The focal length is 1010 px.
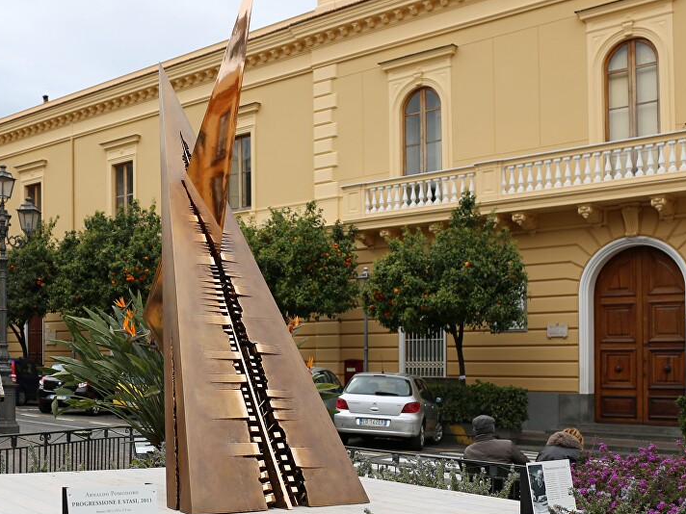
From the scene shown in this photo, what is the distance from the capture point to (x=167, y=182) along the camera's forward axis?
707 cm

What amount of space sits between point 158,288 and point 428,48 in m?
16.5

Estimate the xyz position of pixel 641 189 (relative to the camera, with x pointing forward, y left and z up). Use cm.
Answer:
(1852, -528, 121)

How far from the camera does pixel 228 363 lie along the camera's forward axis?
6.40m

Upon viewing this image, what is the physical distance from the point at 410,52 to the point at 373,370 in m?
7.38

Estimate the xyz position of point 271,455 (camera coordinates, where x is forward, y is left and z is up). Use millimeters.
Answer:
(6138, 437, -1209)

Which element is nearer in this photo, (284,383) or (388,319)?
(284,383)

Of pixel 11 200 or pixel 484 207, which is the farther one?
pixel 11 200

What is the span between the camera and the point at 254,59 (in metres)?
26.3

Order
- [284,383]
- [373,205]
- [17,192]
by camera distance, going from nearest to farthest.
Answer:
[284,383]
[373,205]
[17,192]

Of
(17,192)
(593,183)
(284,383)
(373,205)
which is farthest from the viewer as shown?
(17,192)

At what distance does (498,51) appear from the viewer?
71.6 feet

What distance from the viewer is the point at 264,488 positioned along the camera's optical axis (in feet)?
19.7

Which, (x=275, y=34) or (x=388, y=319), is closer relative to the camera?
(x=388, y=319)

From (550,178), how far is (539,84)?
235 centimetres

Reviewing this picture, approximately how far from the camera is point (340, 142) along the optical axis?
24.5m

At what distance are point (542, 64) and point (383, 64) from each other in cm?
400

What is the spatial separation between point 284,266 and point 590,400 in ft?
21.8

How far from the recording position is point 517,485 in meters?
7.88

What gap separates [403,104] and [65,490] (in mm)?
20003

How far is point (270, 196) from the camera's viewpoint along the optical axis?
85.9ft

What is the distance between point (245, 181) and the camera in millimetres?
27157

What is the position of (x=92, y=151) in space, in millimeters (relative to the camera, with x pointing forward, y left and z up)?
(31368, 7831, 3312)
